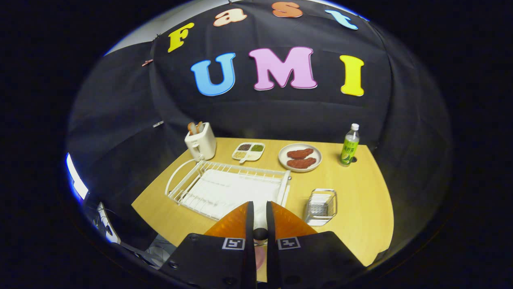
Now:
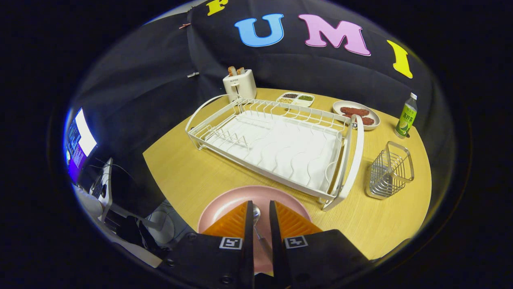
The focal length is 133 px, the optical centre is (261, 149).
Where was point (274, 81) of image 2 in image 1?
[231, 129]
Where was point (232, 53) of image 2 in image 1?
[191, 101]
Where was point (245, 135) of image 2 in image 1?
[210, 194]
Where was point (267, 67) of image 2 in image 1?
[223, 116]
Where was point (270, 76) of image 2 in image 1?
[226, 124]
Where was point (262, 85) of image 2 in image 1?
[221, 134]
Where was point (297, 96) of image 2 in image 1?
[250, 147]
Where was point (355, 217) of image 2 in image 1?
hidden
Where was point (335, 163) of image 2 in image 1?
hidden
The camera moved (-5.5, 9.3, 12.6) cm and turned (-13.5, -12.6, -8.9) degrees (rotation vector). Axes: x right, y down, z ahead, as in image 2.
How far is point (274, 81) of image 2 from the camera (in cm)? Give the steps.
Match in image 1: (231, 129)
Lens distortion: too large to triangulate
Estimated depth: about 67.4 cm
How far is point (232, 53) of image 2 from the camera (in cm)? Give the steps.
Match in image 1: (191, 101)
Lens distortion: too large to triangulate
Estimated depth: about 60.6 cm
